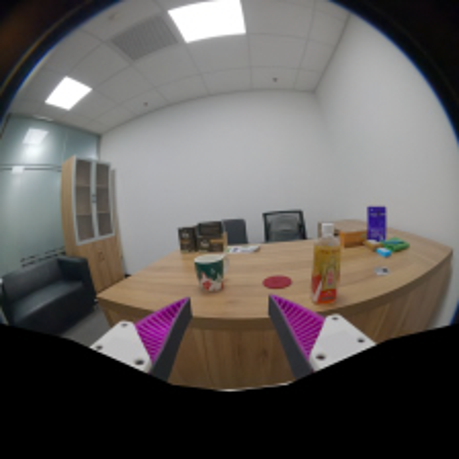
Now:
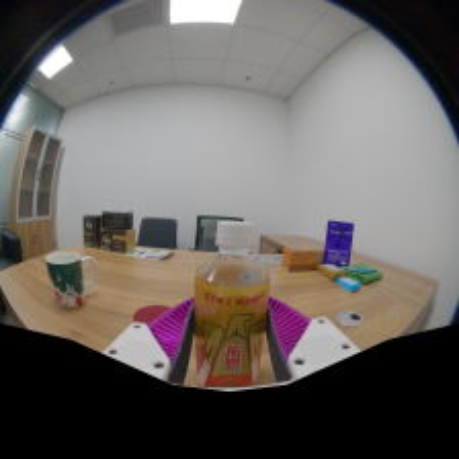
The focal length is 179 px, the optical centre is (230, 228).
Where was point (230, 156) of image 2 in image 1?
[279, 155]
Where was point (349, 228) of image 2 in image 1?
[382, 210]
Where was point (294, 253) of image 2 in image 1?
[347, 234]
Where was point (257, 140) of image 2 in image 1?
[299, 136]
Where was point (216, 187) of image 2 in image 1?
[273, 185]
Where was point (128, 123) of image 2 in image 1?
[176, 140]
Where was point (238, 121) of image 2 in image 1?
[278, 122]
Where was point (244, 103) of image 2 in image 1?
[278, 103]
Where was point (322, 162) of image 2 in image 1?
[358, 151]
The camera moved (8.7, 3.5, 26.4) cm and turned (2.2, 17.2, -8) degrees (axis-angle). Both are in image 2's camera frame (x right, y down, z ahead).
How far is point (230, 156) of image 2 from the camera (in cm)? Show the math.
Match in image 1: (279, 155)
Lens distortion: too large to triangulate
Estimated depth ≈ 185.0 cm
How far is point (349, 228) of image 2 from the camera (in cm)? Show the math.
Match in image 1: (382, 210)
Lens distortion: too large to triangulate
Estimated depth ≈ 60.2 cm
